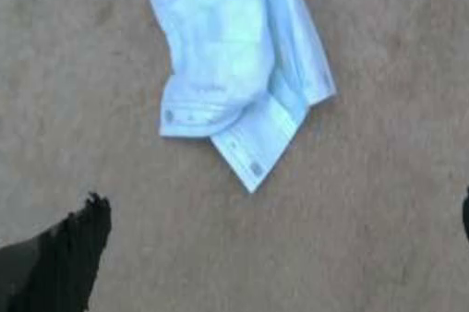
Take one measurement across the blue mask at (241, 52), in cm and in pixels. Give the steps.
True span ≈ 9.7 cm
Edge pixels: (166, 83), (313, 23)
Span in the image = √((313 − 166)² + (83 − 23)²) = 159 px
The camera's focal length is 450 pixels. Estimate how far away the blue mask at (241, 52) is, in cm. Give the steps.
Depth = focal length × true span ÷ span in the image = 450 × 9.7 ÷ 159 = 27.5 cm
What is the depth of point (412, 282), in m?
0.277
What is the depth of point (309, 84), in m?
0.273
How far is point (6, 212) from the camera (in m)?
0.284
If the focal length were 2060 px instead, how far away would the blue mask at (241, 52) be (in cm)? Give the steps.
Depth = focal length × true span ÷ span in the image = 2060 × 9.7 ÷ 159 = 125.7 cm
